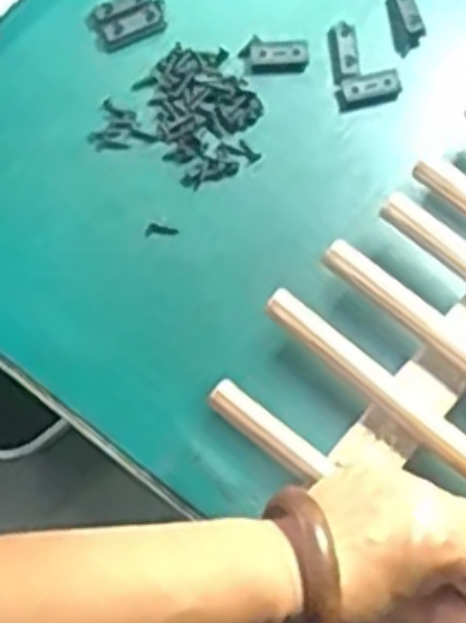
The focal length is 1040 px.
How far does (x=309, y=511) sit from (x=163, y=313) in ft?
0.622

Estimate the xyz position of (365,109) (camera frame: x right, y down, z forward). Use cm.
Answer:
(8.0, -12.0, 63.5)

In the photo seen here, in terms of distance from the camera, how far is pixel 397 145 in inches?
24.70

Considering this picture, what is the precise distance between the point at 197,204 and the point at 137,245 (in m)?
0.043

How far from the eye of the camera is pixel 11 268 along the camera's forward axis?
630mm

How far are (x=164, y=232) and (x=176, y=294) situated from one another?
0.039 m

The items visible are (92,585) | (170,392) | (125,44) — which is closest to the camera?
(92,585)

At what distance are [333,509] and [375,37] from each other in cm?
31.3

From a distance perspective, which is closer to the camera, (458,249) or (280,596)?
(280,596)

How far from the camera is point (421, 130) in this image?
628 millimetres

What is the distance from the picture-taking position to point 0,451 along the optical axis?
1367mm

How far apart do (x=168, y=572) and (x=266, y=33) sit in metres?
0.360

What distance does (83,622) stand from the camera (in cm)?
38.8

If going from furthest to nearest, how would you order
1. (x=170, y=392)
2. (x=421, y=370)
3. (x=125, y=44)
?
(x=125, y=44) → (x=170, y=392) → (x=421, y=370)

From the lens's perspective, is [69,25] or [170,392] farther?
[69,25]

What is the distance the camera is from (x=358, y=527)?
46.2 cm

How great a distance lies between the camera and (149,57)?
2.145ft

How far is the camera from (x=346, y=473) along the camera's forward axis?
492mm

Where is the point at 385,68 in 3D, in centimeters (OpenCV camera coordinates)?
(9.3, -14.6, 64.1)

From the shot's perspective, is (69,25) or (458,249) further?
(69,25)

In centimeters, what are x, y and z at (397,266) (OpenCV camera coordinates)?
(9.7, -2.6, 61.4)

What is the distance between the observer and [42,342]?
0.609m

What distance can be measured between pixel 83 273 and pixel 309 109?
0.167 metres
